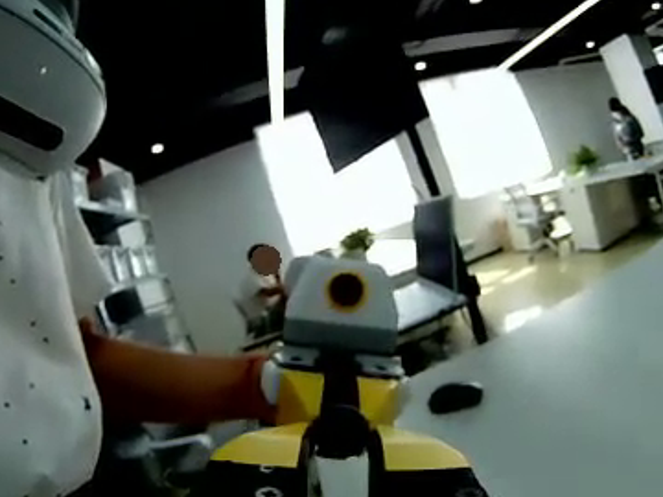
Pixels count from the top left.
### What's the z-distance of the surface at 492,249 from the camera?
Looks like 4.731 meters.

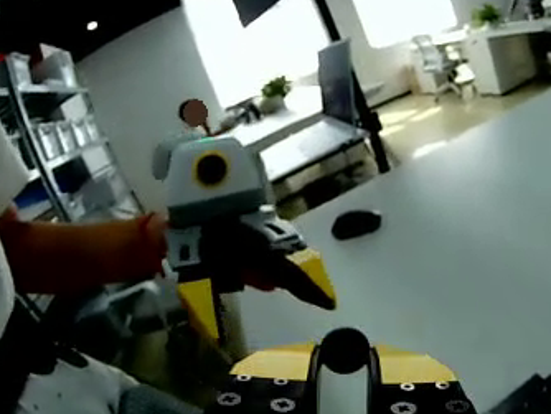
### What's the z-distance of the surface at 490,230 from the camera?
Looks like 0.474 meters.

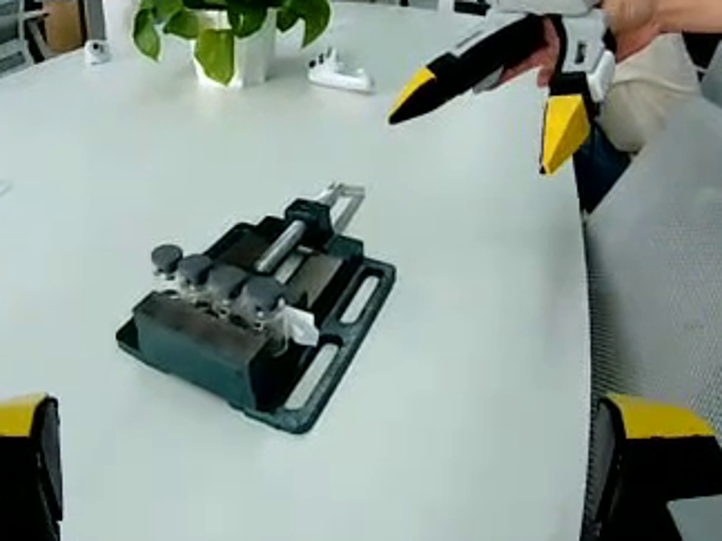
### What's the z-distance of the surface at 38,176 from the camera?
Looks like 0.439 meters.

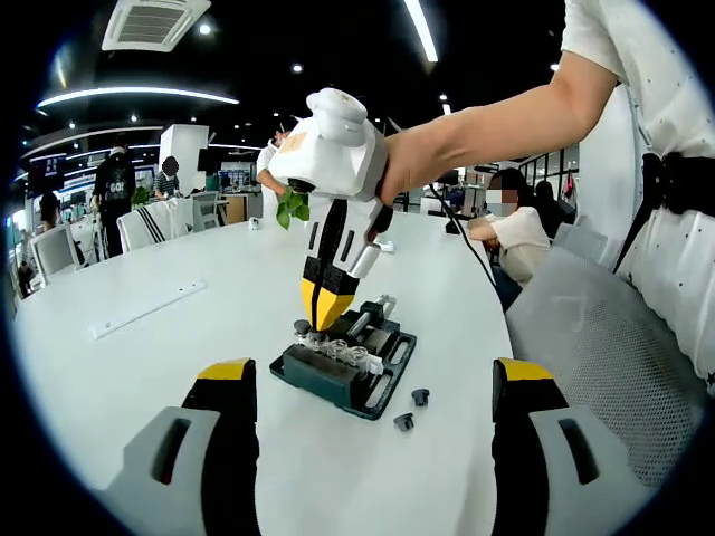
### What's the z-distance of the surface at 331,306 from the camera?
Looks like 0.203 meters.

